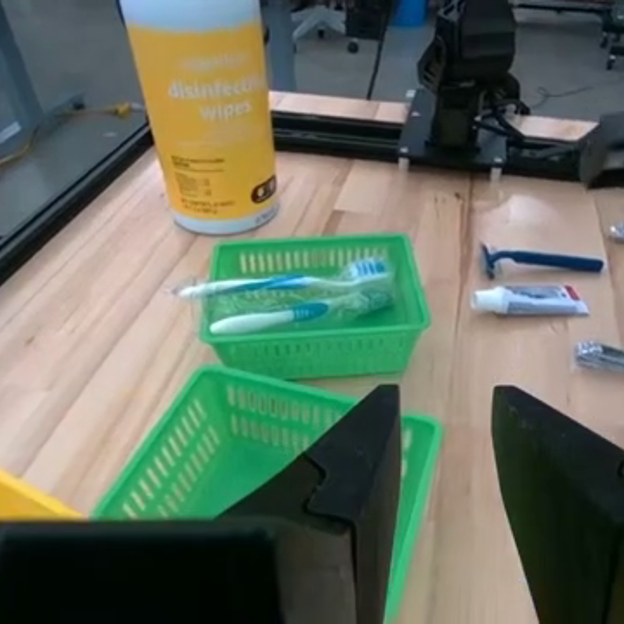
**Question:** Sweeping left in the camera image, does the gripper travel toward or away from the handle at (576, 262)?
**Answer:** away from

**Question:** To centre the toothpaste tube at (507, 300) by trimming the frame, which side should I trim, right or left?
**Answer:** left

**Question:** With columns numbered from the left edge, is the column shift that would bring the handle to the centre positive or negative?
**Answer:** negative

